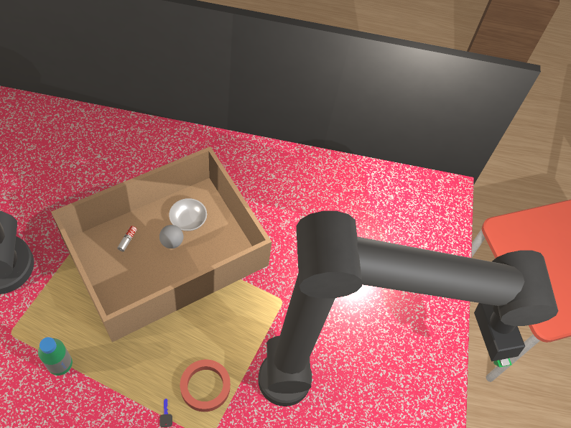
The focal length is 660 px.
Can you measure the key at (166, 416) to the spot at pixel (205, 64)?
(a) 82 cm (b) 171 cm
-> a
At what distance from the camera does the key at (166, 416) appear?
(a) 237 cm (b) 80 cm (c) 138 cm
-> c
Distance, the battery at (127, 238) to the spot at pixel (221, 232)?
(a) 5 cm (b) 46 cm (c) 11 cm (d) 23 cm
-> d
